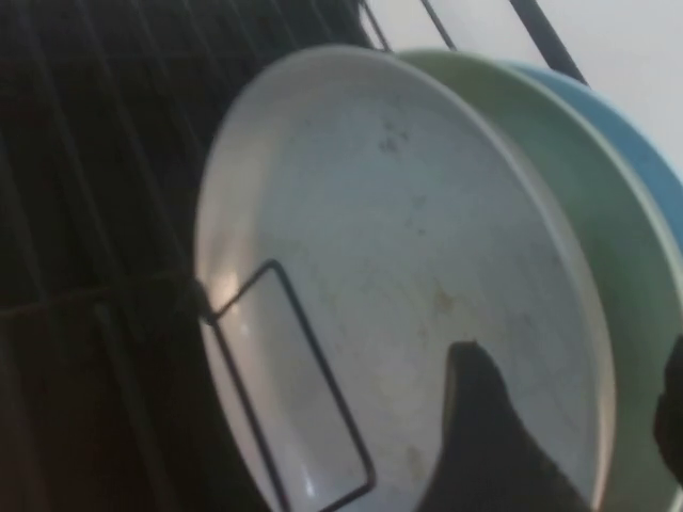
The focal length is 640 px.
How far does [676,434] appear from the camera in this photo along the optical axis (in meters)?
0.116

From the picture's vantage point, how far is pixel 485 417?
0.086m

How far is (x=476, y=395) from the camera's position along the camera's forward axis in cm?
9.3

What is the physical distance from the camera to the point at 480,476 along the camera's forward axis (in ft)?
0.234

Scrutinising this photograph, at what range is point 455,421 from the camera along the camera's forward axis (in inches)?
3.42

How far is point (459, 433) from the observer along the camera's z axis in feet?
0.272

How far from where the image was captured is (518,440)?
80 millimetres

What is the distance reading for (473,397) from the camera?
9.2 centimetres
